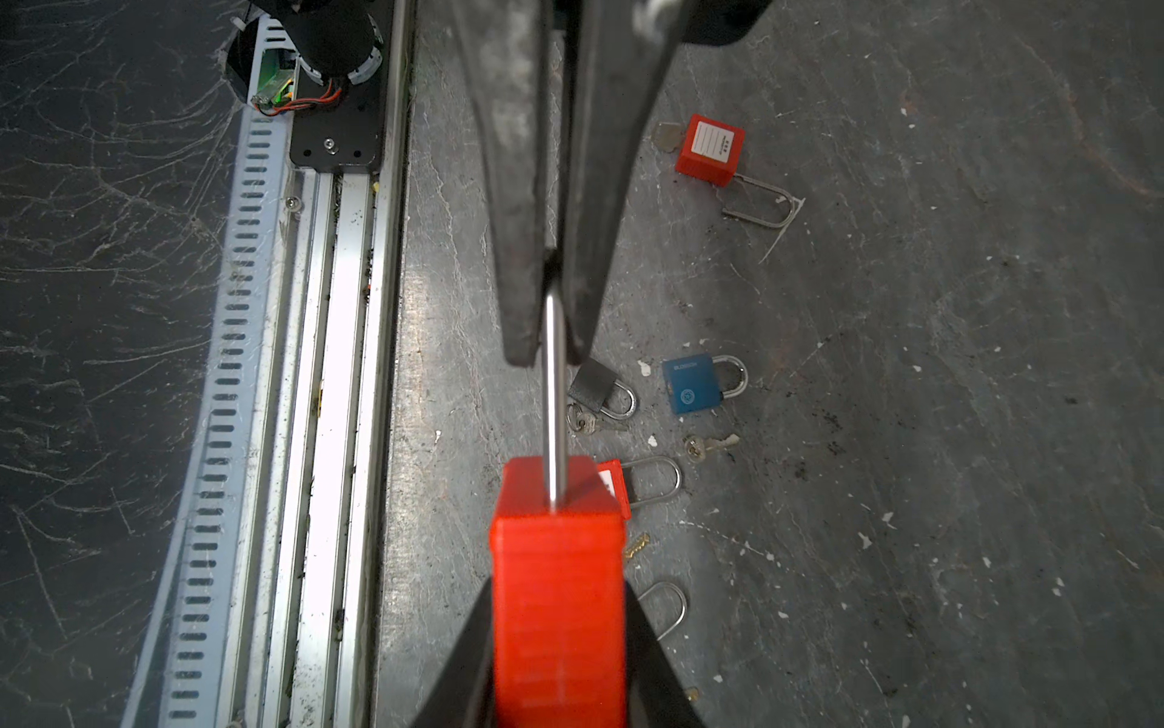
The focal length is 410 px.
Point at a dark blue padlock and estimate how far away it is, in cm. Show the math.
Position in the image: (693, 383)
Endpoints: (702, 354), (712, 406)
Span in pixels = sqrt((712 - 702)**2 + (406 - 354)**2) = 53 px
Real span ~ 3.7 cm
Depth = focal length * real span / span in pixels = 410 * 3.7 / 53 = 28.6 cm
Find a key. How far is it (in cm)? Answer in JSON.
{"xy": [697, 446], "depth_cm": 30.4}
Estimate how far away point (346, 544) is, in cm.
29.9
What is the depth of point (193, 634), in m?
0.278
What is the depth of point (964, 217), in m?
0.345
